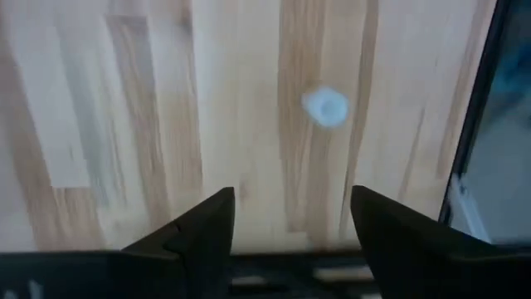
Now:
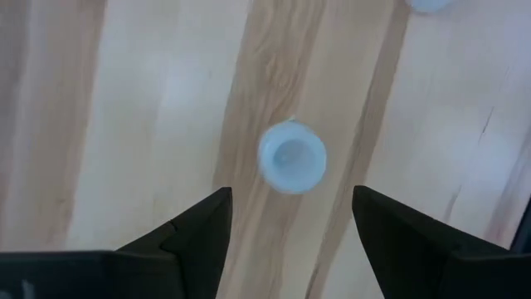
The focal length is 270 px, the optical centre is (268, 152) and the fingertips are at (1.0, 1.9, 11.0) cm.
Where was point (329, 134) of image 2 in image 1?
[342, 87]
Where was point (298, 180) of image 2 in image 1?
[334, 120]
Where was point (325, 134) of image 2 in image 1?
[340, 88]
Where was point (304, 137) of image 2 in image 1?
[333, 99]
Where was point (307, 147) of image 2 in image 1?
[336, 102]
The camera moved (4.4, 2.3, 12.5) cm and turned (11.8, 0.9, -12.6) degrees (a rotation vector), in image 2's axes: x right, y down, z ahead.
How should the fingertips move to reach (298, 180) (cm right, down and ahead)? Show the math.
In image 1: (334, 120)
Lens distortion: small
Corrected for the turn = (334, 120) rotated by (-11.8, -0.9, 12.6) degrees = (329, 190)
Disparity in x = 329 - 298 = 31 px
Pixels from centre = 329 - 268 = 61 px
Depth = (focal length · move right - pixels from centre · move ahead) / disparity = (270 · 4.4 - 61 · 12.5) / 31 = (1188 - 762.5) / 31 = 425.5 / 31 = 13.7 cm
Right of the camera = (x - centre x) · depth / focal length = (298 - 268) · 13.7 / 270 = 1.5 cm
Down from the camera = (y - centre y) · depth / focal length = (180 - 152) · 13.7 / 270 = 1.4 cm
From the fingertips = (right, down, depth) - fingertips = (1.5, 1.4, 13.7) - (1.0, 1.9, 11.0) = (0.5, -0.5, 2.7) cm
Would the fingertips close on that exact spot? no
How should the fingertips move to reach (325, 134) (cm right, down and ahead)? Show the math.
In image 1: (340, 88)
Lens distortion: small
Corrected for the turn = (340, 88) rotated by (-11.8, -0.9, 12.6) degrees = (340, 161)
Disparity in y = 161 - 134 = 27 px
Pixels from centre = 161 - 152 = 9 px
Depth = (focal length · move down - pixels from centre · move ahead) / disparity = (270 · 2.3 - 9 · 12.5) / 27 = (621 - 112.5) / 27 = 508.5 / 27 = 18.8 cm
Right of the camera = (x - centre x) · depth / focal length = (325 - 268) · 18.8 / 270 = 4.0 cm
Down from the camera = (y - centre y) · depth / focal length = (134 - 152) · 18.8 / 270 = -1.3 cm
From the fingertips = (right, down, depth) - fingertips = (4.0, -1.3, 18.8) - (1.0, 1.9, 11.0) = (3.0, -3.2, 7.8) cm
Would the fingertips close on that exact spot? no
